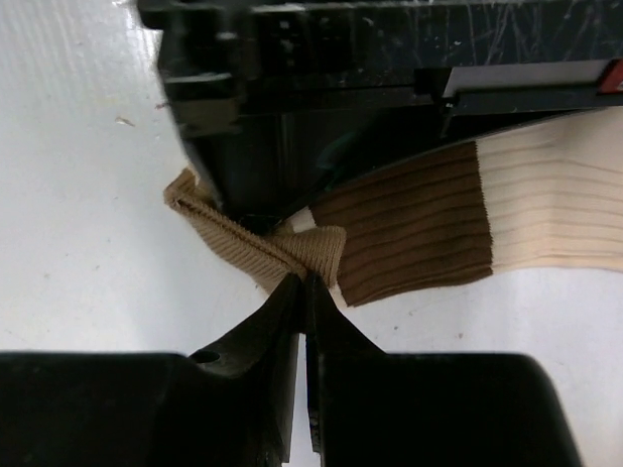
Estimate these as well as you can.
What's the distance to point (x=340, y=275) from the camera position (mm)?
166 mm

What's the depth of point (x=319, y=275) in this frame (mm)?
141 mm

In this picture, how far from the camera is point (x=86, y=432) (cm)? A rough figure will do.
3 cm

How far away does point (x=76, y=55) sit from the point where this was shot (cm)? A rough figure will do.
14 cm

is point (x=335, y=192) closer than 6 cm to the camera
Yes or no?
no

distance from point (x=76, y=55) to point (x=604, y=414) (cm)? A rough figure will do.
29 cm

